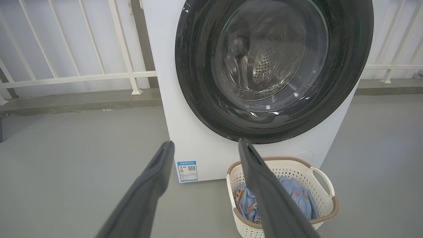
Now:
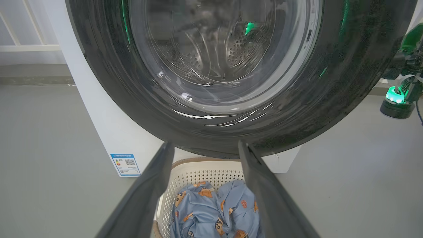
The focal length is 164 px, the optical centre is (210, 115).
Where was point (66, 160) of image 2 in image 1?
[125, 175]
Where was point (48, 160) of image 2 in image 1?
[108, 176]
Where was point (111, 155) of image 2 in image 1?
[178, 163]
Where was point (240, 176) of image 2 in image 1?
[283, 173]
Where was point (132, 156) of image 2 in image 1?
[194, 162]
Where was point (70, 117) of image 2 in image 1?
[115, 138]
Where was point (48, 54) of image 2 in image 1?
[82, 83]
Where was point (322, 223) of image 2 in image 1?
[359, 206]
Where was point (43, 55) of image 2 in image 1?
[77, 84]
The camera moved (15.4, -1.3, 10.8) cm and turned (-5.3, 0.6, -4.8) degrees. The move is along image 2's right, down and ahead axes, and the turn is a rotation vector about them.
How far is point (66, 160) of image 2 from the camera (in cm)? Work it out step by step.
Match in image 1: (125, 175)
Lens distortion: too large to triangulate
Depth by eye ≈ 59.6 cm
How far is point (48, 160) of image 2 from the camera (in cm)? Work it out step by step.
Match in image 1: (108, 176)
Lens distortion: too large to triangulate
Depth by eye ≈ 59.0 cm
